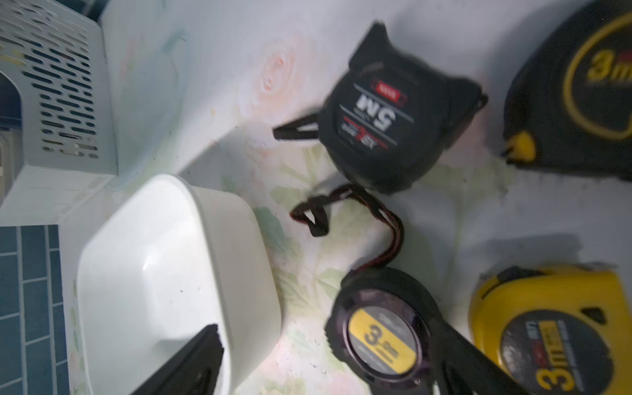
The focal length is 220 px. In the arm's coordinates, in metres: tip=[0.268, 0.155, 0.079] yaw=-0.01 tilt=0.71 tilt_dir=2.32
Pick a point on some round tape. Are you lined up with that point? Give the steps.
Round tape: at (381, 338)
Where the gripper would land if lowered vertically: (343, 311)
Offset right in the picture ~ 0.019 m
Offset up in the picture ~ -0.009 m
Picture right, in the arm's axes = (cos(yaw), sin(yaw)) = (cos(-0.01), sin(-0.01)) = (1.000, -0.010)
Picture up, in the arm's axes = (-sin(yaw), cos(yaw)) = (0.010, 1.000)
Move = offset right * picture right + offset up * picture up = 0.019 * (1.000, -0.010) + (-0.009) * (0.010, 1.000) = (0.019, -0.009) m
New position = tip + move = (0.268, 0.155) + (0.019, -0.009) = (0.287, 0.146) m
Distance to move = sqrt(0.019**2 + (-0.009)**2) = 0.021 m
Lined up (within 0.02 m)? 0.021 >= 0.02, so no
